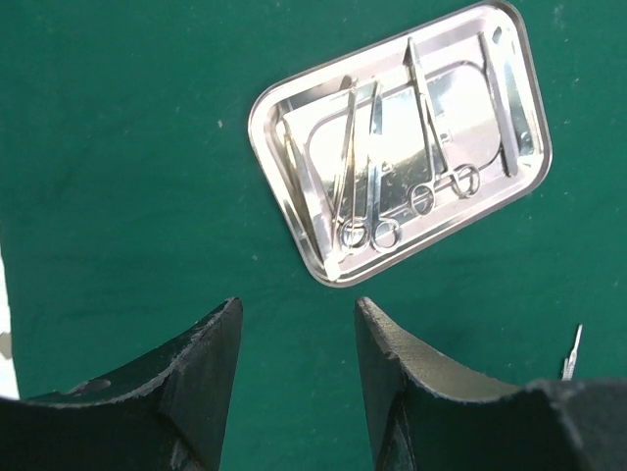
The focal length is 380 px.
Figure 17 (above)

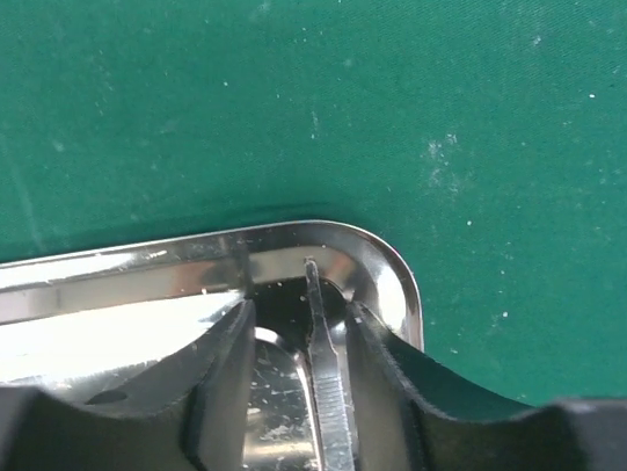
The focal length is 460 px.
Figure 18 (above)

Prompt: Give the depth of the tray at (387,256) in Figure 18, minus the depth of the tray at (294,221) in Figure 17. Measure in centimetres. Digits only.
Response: -15.1

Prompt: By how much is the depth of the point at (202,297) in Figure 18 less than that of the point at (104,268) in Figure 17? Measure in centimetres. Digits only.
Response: 12.5

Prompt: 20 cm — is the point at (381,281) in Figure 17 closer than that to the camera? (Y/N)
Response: N

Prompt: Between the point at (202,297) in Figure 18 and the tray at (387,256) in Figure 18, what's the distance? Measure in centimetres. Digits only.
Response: 6.0

